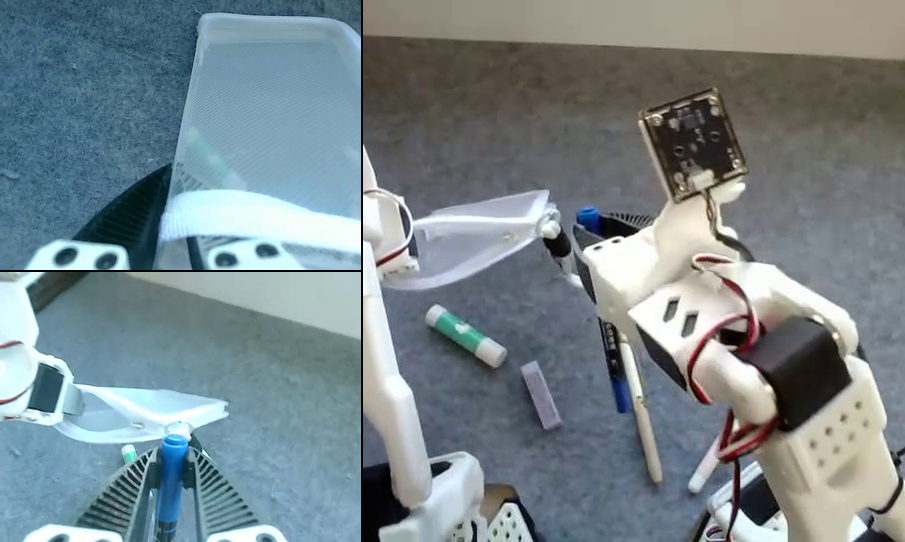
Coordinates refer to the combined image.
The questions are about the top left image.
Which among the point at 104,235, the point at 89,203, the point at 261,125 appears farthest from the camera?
the point at 89,203

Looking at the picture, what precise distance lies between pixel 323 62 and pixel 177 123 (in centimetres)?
13.7

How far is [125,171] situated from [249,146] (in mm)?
125

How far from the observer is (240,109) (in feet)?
0.69

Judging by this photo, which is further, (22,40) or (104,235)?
(22,40)

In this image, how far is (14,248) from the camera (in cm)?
26.8

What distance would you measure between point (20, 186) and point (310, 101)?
286 millimetres

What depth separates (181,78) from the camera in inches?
9.49

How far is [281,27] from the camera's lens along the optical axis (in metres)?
0.22

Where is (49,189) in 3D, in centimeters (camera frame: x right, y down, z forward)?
(-13.2, 5.4, 25.8)

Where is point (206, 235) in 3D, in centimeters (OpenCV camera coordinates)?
(0.8, 3.4, 8.6)

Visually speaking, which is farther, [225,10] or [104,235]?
[225,10]

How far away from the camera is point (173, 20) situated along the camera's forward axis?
0.775 ft

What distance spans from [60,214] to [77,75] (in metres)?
0.14

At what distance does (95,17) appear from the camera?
23.8 centimetres

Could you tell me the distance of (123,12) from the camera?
9.34 inches

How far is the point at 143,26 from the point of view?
0.24 meters
